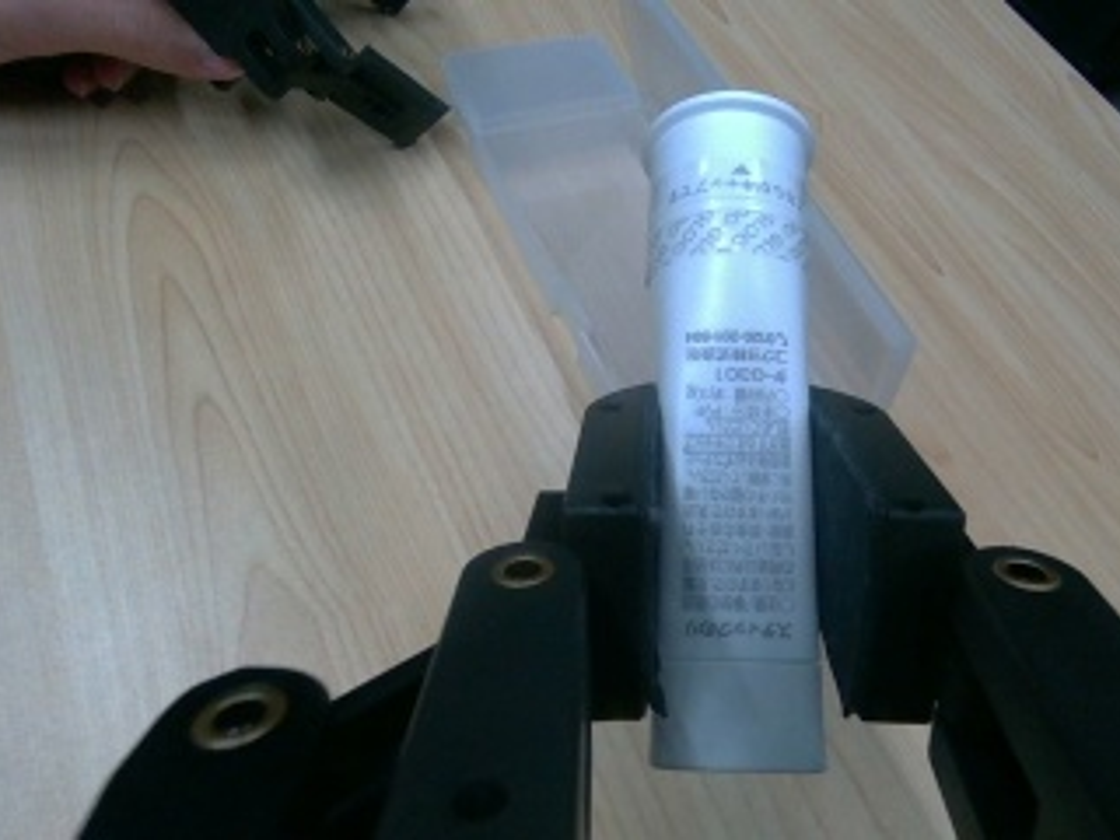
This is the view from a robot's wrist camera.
How broad is the white printed plastic tube in inches? 0.7
